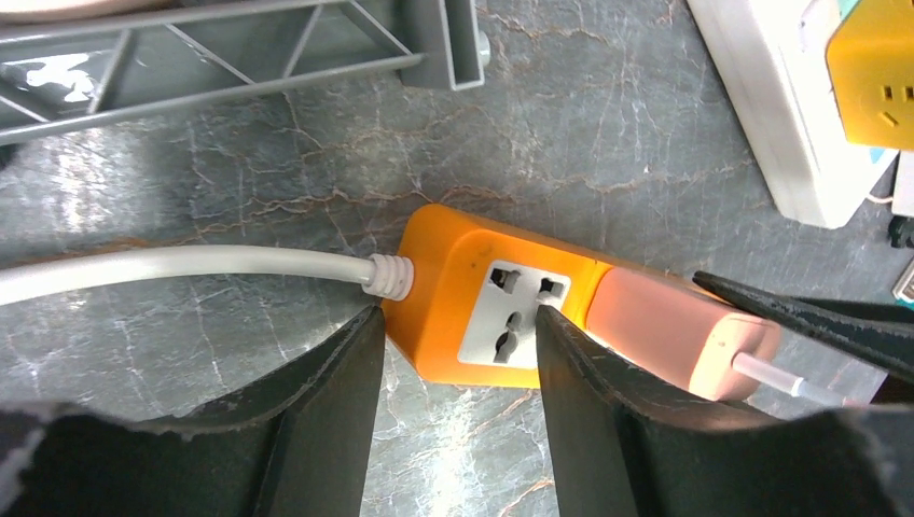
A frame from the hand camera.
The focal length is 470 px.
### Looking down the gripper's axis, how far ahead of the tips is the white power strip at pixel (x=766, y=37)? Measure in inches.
3.2 inches

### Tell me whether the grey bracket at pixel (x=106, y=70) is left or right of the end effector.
left

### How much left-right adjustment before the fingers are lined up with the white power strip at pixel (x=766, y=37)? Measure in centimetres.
10.9 centimetres to the right

